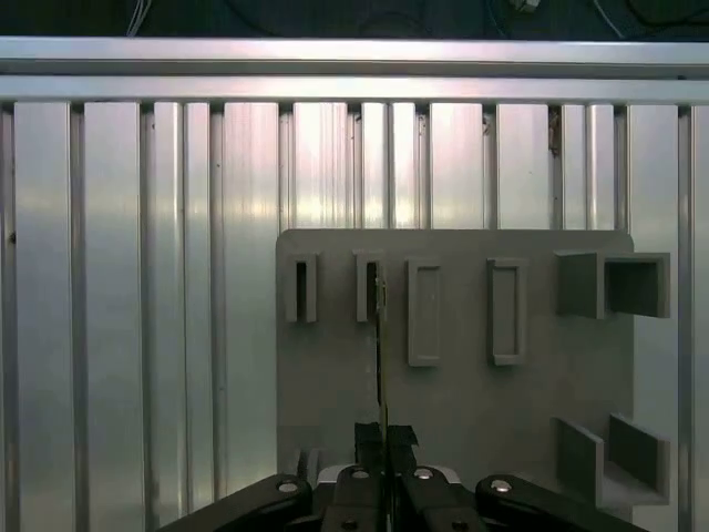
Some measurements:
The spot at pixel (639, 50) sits 259 mm from the camera.
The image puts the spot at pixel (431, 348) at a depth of 240 mm.
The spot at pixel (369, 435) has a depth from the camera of 150 mm.
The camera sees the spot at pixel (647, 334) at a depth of 259 mm.
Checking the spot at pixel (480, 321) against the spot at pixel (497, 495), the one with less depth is the spot at pixel (497, 495).
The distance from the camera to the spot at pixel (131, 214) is 251 mm.
